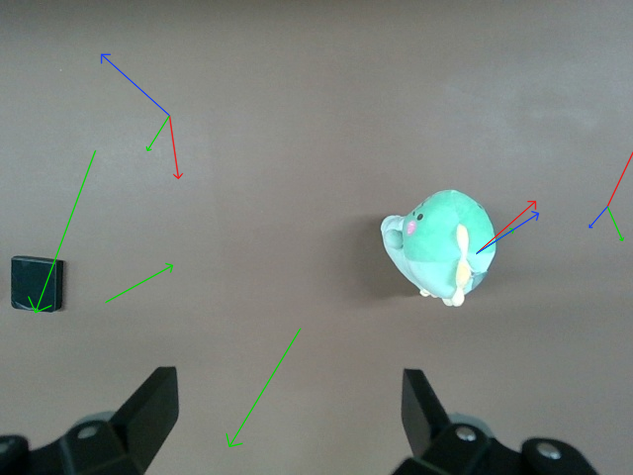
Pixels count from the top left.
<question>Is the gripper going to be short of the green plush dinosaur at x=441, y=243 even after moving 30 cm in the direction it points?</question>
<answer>no</answer>
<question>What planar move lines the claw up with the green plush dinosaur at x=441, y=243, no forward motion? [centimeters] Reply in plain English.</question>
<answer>I'd say 14.6 cm to the right and 2.6 cm up.</answer>
